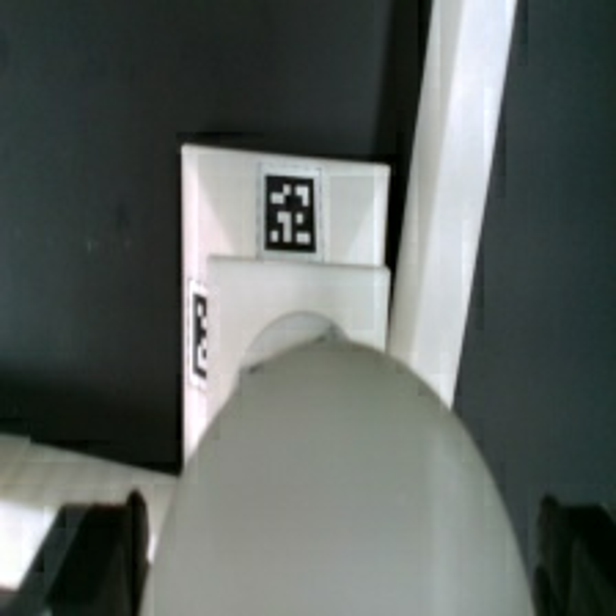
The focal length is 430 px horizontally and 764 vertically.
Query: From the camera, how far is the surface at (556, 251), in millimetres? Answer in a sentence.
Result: In this image, the depth of the surface at (556, 251) is roughly 209 mm.
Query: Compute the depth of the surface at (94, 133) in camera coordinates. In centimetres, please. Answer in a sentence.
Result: The surface at (94, 133) lies at roughly 17.6 cm from the camera.
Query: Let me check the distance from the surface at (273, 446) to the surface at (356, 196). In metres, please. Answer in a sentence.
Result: Going straight from the surface at (273, 446) to the surface at (356, 196) covers 0.109 m.
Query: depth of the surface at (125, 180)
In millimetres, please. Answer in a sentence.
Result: The range from the camera to the surface at (125, 180) is 180 mm.
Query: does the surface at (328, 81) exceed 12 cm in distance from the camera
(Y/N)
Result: Y
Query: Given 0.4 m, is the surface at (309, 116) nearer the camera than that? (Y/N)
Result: Y
